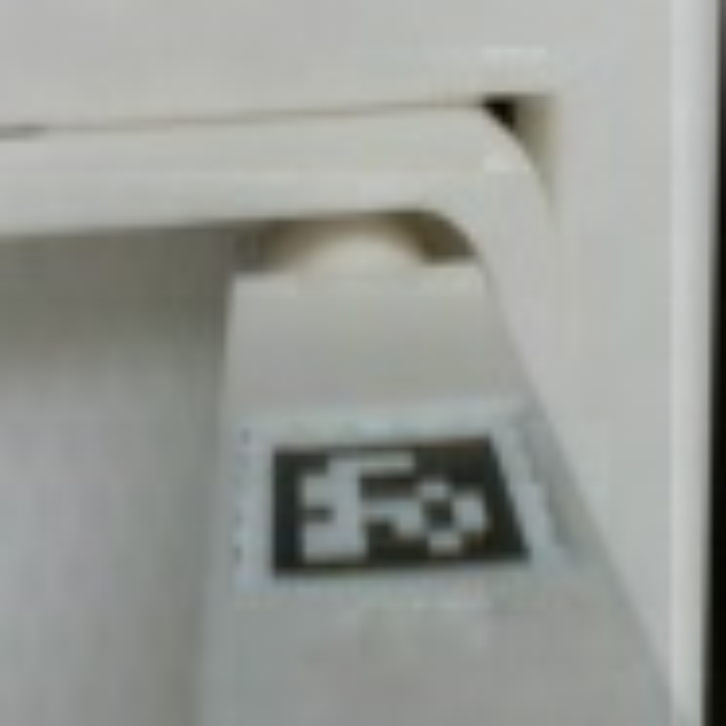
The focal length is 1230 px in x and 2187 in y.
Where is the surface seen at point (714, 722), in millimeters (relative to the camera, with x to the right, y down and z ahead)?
(57, 33, 198)

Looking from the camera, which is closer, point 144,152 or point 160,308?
point 144,152

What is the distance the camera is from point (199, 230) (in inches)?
7.07

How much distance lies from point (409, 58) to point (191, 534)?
0.189 ft

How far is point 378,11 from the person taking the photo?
0.498 ft

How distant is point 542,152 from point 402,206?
1.9 centimetres

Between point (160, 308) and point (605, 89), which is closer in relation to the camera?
point (605, 89)

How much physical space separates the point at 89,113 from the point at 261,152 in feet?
0.068

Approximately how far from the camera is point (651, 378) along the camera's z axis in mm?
160

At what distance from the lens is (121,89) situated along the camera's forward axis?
15.1cm

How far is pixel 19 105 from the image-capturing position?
0.150m

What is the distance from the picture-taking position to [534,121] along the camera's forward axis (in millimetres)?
158

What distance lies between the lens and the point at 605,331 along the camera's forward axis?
0.159 metres

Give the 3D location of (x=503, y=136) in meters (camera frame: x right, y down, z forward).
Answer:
(0.018, -0.016, 0.155)

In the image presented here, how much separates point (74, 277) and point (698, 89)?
8.8 centimetres

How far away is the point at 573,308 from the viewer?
6.25 inches

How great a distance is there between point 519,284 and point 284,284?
0.030 metres

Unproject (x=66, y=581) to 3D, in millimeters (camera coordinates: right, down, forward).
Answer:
(-44, 18, 185)

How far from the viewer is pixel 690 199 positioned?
0.519 feet
